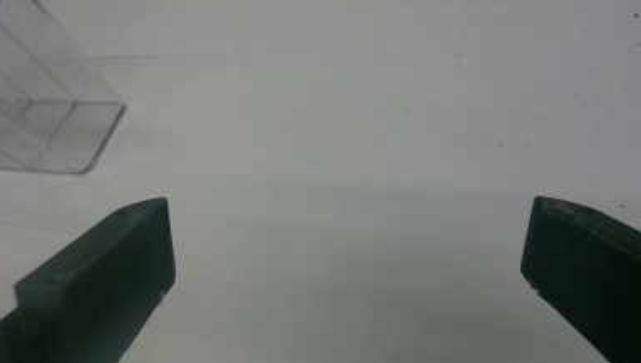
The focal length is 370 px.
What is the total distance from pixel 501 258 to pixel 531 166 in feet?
0.165

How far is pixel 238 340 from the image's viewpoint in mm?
152

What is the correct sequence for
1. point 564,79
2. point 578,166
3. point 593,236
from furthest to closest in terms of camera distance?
1. point 564,79
2. point 578,166
3. point 593,236

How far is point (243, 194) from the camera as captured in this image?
0.191m

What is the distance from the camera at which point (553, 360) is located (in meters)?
0.131

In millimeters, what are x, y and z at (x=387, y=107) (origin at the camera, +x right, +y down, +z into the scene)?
(38, -41, 207)

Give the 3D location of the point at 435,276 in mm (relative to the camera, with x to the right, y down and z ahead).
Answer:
(48, 40, 153)

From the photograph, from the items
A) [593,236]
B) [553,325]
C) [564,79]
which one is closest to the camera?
[593,236]

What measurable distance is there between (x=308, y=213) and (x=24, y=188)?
7.16 inches

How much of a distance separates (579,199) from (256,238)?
147 millimetres

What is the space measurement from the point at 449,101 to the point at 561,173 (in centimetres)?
6.6

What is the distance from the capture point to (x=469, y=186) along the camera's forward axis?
17.3cm

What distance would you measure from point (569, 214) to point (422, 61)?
16.4 centimetres

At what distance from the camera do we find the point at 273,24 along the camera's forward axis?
26.8 cm

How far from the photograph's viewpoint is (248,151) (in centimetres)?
20.6

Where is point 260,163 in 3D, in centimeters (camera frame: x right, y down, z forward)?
(-3.3, -1.0, 20.0)

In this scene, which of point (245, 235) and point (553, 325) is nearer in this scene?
point (553, 325)

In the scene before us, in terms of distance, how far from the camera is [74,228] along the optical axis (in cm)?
19.7

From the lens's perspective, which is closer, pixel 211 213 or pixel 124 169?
pixel 211 213

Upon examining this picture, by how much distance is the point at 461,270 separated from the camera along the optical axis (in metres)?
0.153

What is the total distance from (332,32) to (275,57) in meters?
0.043

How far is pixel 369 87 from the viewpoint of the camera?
0.217 m

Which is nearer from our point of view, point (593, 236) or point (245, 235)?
point (593, 236)
